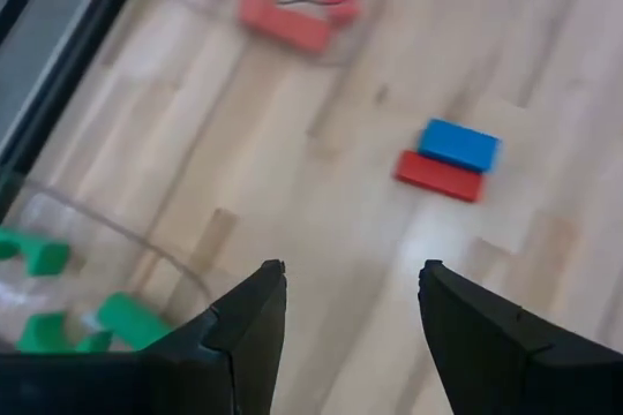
Query: If x increases rightward in the image, is the image x of the red block at (x=422, y=172) minus the image x of the green block at (x=127, y=317) negative or positive?
Result: positive
Query: Which of the red block at (x=422, y=172) or the green block at (x=127, y=317) could be slid right, as the camera sees it, without getting any closer to the other?
Result: the red block
Query: To tap the blue block at (x=452, y=144) on the edge farthest from the gripper, which edge should the gripper aim for, left or right as seen by the camera?
Result: right
Query: If the robot turns its camera a little to the left, does the blue block at (x=452, y=144) move toward the middle of the view?
Result: no
